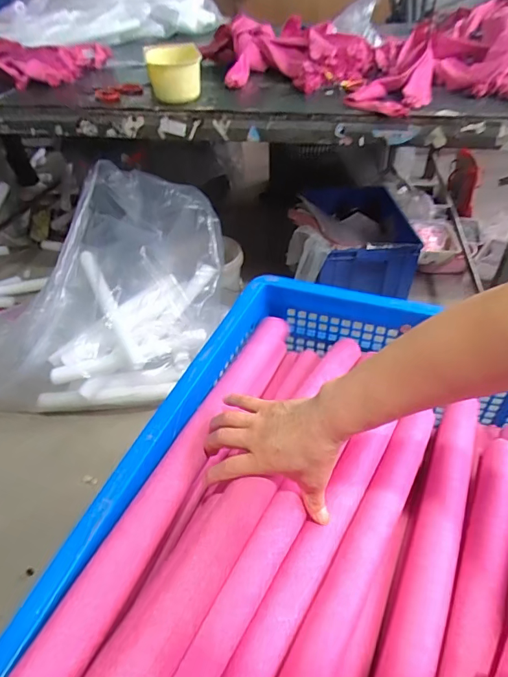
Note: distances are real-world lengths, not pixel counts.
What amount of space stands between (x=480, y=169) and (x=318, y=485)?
2089 mm

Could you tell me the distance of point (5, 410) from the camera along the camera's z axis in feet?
4.066

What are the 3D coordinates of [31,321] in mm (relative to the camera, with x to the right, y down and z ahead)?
(-605, -45, 1190)

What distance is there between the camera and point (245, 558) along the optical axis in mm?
400

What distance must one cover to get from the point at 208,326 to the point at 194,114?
527mm

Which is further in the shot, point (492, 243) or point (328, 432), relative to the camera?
point (492, 243)

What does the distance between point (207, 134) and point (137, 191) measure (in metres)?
0.286

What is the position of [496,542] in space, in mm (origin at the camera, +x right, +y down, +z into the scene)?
(242, 204, 437)

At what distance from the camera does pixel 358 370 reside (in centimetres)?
38.9

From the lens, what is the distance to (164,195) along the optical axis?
1.248 meters

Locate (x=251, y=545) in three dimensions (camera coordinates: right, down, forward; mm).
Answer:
(-2, 194, 410)

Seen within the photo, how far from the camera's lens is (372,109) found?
3.298 ft

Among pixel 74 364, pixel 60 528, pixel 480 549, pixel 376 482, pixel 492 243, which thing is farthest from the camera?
pixel 492 243

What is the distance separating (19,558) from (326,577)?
834mm

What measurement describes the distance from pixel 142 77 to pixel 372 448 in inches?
58.76

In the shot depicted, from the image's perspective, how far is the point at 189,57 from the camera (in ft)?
3.649

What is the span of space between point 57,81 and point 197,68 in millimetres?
455

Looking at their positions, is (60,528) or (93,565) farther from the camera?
(60,528)

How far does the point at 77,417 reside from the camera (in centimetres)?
118.4

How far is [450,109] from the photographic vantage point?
3.223ft

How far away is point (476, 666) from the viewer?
1.216 ft

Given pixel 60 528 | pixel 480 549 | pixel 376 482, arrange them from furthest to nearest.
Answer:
pixel 60 528 > pixel 376 482 > pixel 480 549

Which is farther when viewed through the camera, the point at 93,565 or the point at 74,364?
the point at 74,364
